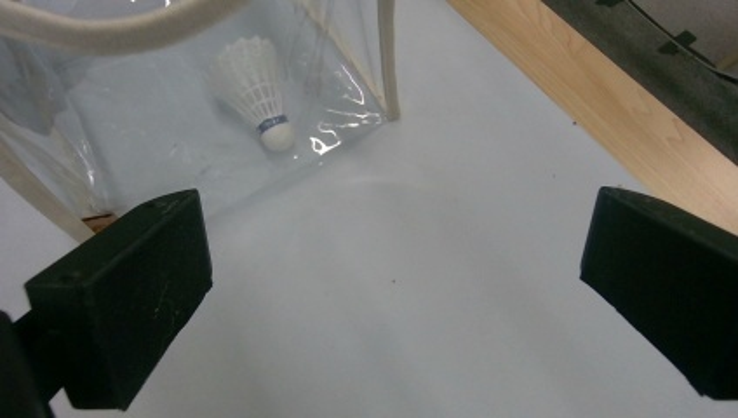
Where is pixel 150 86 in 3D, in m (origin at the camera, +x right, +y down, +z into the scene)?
(-0.192, -0.108, 0.331)

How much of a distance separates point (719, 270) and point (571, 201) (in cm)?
25.1

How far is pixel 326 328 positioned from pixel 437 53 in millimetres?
255

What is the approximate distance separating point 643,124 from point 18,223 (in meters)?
0.526

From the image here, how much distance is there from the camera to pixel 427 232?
0.926ft

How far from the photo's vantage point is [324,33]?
1.145 ft

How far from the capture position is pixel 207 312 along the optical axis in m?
0.261

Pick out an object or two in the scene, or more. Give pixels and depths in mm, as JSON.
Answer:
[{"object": "shuttlecock", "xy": [254, 91], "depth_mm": 327}, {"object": "bag wall", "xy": [348, 79], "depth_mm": 331}]

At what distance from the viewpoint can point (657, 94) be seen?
3.783 feet

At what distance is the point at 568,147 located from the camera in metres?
0.308

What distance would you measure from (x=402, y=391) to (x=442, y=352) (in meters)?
0.036

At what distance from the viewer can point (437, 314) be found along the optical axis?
0.261 meters

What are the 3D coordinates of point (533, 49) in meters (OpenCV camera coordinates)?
(0.163, -0.157, 0.370)

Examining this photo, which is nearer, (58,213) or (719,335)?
(719,335)

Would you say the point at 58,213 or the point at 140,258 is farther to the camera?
the point at 58,213

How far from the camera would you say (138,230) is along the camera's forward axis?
6.8cm

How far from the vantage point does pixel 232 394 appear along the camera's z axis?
0.796ft

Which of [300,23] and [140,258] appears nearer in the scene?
[140,258]
